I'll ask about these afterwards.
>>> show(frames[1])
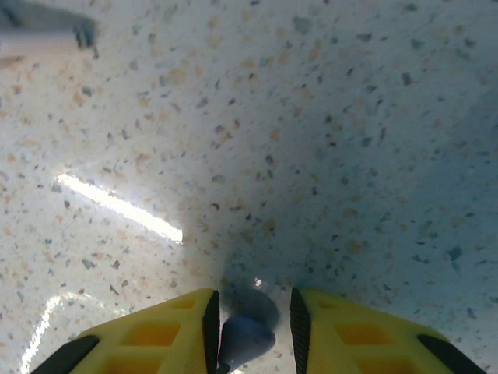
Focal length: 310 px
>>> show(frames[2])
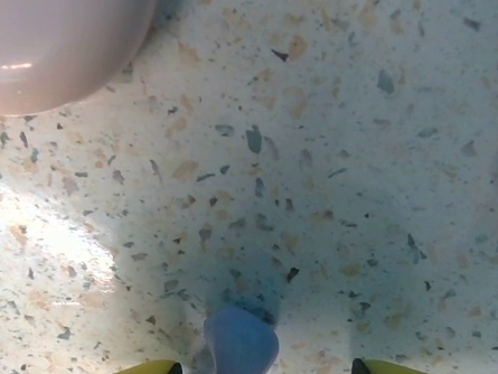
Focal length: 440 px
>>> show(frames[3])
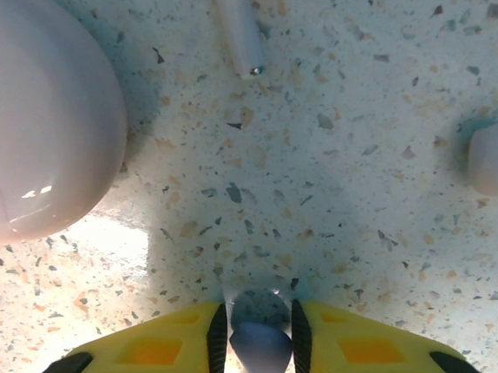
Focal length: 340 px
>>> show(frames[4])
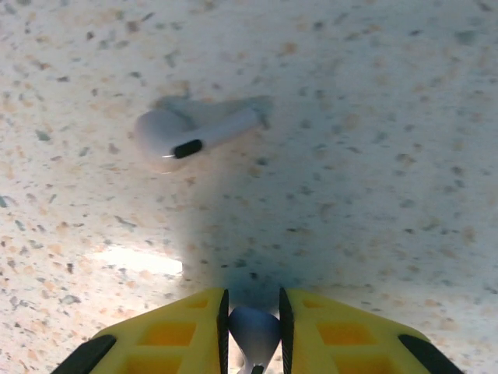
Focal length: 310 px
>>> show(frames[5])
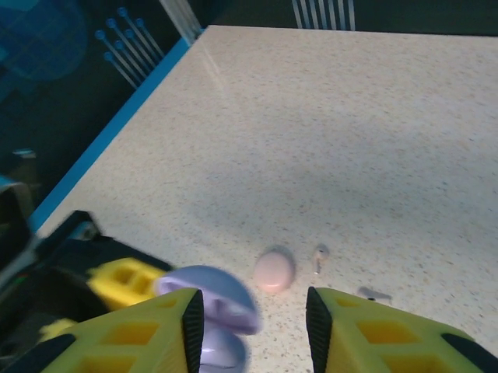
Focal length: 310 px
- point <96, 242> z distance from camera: 17.7 cm.
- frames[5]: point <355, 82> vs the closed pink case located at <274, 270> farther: Point <355, 82>.
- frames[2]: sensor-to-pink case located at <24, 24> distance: 6.2 cm.
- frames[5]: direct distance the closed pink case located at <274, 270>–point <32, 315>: 26.2 cm.
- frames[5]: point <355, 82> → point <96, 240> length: 44.9 cm.
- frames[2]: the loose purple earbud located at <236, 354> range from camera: 8.8 cm.
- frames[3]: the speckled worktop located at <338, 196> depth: 8.2 cm.
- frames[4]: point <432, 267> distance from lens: 8.9 cm.
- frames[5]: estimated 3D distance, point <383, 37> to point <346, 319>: 57.0 cm.
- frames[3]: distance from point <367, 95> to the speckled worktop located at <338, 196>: 2.4 cm.
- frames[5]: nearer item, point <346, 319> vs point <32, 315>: Point <346, 319>.
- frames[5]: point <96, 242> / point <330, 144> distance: 35.0 cm.
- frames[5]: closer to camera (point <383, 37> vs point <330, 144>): Point <330, 144>.
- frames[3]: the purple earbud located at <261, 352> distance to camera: 8.7 cm.
